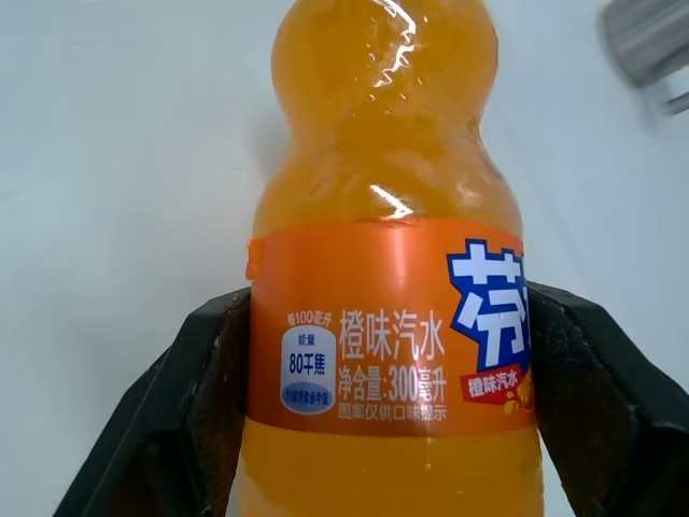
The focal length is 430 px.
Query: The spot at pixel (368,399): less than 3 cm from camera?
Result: nope
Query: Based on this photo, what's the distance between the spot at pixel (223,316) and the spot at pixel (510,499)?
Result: 5.7 cm
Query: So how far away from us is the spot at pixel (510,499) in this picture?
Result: 6.8 cm
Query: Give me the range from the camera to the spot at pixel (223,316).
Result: 7.6 cm
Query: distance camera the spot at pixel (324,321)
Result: 6.9 cm
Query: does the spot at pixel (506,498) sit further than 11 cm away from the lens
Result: nope
